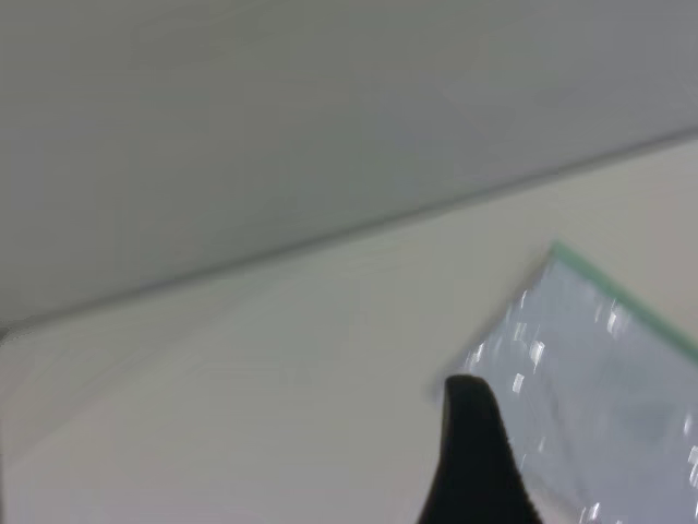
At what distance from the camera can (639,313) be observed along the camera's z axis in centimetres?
74.8

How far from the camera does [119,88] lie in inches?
19.50

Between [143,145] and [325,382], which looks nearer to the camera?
[143,145]

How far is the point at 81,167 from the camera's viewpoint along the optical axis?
0.567 meters

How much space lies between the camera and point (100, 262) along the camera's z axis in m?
0.719

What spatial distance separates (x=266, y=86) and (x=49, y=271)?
338mm

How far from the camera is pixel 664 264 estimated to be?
2.543ft

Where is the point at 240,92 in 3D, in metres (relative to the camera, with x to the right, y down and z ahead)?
(-0.092, -0.142, 0.534)

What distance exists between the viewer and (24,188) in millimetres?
571

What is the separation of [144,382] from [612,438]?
505 millimetres

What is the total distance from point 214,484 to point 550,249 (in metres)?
0.460

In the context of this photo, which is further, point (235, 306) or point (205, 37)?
point (235, 306)

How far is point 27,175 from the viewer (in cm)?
55.8

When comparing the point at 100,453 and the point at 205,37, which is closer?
the point at 205,37

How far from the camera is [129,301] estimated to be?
80.1cm

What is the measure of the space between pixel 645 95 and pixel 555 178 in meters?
0.151

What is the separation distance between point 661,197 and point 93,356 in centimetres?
69.7

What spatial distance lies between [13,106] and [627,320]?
0.629 meters

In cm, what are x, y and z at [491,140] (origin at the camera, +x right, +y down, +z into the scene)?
(14.3, -13.8, 71.0)

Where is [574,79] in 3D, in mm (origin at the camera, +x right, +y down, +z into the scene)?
(209, -184, 647)

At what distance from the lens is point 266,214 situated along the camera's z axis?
720 millimetres
